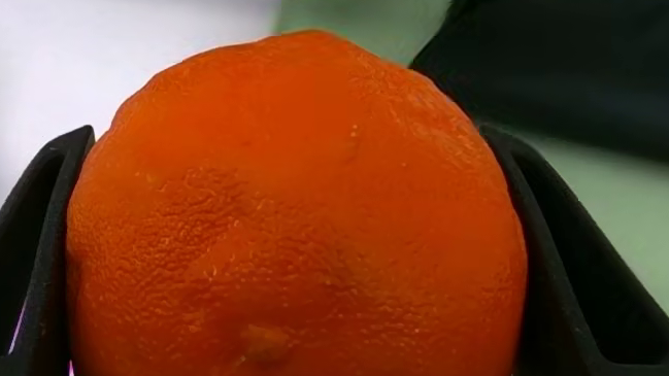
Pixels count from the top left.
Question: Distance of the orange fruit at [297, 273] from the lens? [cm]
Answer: Approximately 7.7cm.

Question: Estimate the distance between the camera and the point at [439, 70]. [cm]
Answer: Approximately 29.3cm.

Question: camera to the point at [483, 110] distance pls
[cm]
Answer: Approximately 28.4cm.

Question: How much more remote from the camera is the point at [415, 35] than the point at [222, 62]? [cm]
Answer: Approximately 23.8cm.

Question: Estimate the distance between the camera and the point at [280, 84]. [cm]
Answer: Approximately 9.0cm.

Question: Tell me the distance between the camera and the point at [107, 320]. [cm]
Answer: Approximately 8.1cm.

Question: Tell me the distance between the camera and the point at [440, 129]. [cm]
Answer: Approximately 9.3cm.

